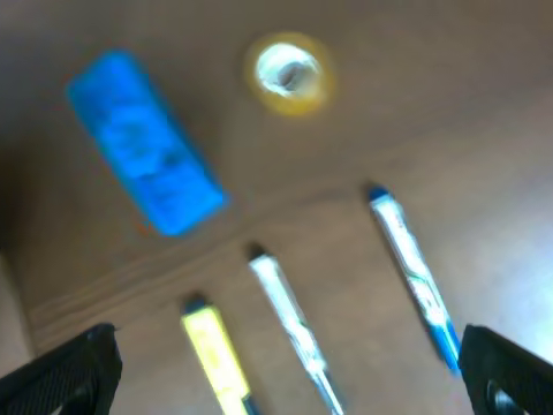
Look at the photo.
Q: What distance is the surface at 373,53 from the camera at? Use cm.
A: 27.2 cm
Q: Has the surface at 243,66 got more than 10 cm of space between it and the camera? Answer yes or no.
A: yes
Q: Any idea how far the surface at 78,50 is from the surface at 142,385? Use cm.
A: 29.7 cm
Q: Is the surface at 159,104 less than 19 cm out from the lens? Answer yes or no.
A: no
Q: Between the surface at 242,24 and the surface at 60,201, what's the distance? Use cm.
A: 22.1 cm
